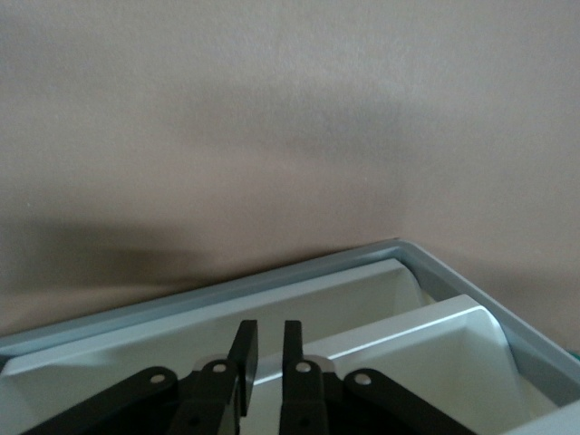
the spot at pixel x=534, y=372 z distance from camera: 6.6 inches
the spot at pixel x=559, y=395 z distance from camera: 6.2 inches
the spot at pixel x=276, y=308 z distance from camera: 8.7 inches
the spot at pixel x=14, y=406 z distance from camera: 7.3 inches
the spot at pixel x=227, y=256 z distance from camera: 8.9 inches
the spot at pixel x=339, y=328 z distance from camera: 9.7 inches
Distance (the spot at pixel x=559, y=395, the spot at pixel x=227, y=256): 7.3 inches
